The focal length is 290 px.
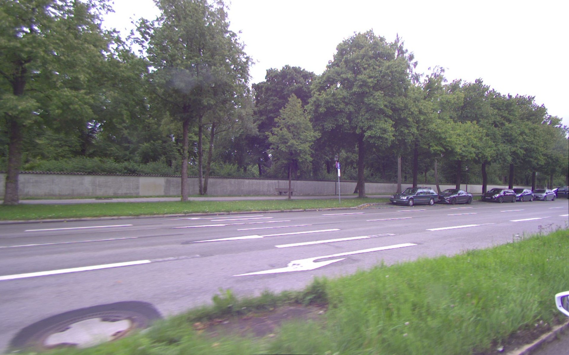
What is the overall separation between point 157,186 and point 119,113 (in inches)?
526

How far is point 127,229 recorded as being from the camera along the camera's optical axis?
8848 millimetres

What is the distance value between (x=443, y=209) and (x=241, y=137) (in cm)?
2365

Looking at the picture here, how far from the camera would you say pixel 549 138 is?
127 feet

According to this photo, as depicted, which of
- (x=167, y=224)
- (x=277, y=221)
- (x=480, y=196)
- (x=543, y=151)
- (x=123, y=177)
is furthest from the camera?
(x=543, y=151)

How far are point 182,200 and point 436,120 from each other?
21.5 meters

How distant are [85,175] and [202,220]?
1859 centimetres

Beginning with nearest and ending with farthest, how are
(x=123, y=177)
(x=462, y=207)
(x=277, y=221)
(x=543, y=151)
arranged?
(x=277, y=221)
(x=462, y=207)
(x=123, y=177)
(x=543, y=151)

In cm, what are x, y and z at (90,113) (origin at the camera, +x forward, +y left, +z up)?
(1347, 904, 295)

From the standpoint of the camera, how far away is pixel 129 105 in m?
15.5

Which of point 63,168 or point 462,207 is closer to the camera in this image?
point 462,207

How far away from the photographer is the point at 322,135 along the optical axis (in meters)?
23.9

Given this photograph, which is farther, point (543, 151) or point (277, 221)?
point (543, 151)

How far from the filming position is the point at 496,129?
3223 centimetres

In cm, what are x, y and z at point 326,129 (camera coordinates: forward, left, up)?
(2404, -328, 396)

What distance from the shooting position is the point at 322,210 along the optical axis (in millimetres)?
16367

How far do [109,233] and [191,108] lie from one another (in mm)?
10325

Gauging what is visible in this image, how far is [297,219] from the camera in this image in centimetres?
1185

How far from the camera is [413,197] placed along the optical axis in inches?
944

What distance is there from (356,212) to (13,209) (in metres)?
15.5

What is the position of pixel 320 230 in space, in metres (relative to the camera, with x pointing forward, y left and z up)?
(8.91, -1.03, -1.50)

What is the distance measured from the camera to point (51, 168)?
23.6 m

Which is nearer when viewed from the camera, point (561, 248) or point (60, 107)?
point (561, 248)
